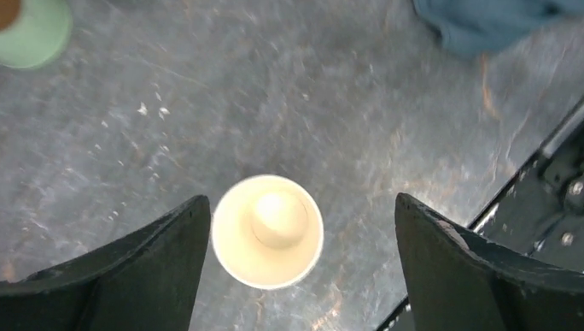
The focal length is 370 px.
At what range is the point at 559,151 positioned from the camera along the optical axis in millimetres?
382

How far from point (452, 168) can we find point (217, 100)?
0.269 m

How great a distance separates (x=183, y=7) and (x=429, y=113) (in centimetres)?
30.4

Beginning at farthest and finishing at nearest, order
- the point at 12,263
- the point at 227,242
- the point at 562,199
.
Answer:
the point at 12,263 → the point at 562,199 → the point at 227,242

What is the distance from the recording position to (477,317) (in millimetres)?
77

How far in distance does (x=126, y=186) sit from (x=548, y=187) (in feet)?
1.510

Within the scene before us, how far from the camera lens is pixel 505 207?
38.8 cm

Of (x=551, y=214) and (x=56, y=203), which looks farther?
(x=56, y=203)

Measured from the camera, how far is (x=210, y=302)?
1.320 feet

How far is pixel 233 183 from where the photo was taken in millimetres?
408

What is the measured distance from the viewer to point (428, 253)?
0.109 meters

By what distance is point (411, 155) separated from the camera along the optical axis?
1.305ft

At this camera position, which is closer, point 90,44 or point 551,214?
point 551,214

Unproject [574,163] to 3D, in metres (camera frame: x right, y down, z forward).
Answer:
(0.300, -0.002, 0.378)

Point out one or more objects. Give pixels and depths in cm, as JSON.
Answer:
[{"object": "lidless cup", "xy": [268, 231], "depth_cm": 37.8}]

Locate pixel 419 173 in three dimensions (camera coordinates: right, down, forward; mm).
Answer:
(139, 8, 396)

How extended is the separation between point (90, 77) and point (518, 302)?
0.469m

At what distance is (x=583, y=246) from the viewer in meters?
0.376
